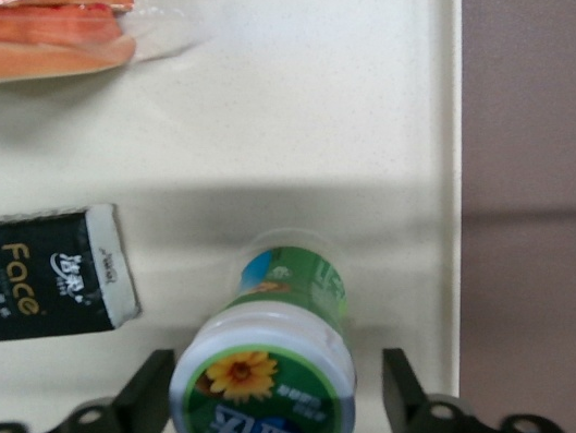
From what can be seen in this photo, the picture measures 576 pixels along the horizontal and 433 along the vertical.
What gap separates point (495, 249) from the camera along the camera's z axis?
0.185 metres

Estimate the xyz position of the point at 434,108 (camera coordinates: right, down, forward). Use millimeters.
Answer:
(62, -45, 172)

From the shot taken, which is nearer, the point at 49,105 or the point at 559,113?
the point at 559,113

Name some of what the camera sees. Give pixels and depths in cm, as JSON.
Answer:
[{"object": "green gum", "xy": [274, 380], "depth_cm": 11.7}]

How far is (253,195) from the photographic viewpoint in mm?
190

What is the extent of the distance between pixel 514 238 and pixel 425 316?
0.054m

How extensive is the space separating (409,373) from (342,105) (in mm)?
110

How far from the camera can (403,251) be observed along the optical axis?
0.615ft

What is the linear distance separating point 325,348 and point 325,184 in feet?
0.283

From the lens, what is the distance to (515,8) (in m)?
0.163

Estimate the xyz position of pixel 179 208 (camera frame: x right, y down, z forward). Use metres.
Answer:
(-0.050, -0.004, 0.196)

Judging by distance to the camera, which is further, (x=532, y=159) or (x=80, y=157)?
(x=80, y=157)

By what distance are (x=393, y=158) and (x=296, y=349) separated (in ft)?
0.326

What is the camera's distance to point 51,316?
0.183 m

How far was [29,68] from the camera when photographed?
0.462ft

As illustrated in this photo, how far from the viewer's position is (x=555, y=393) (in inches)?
7.75

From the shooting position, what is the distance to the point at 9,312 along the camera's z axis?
0.184 m
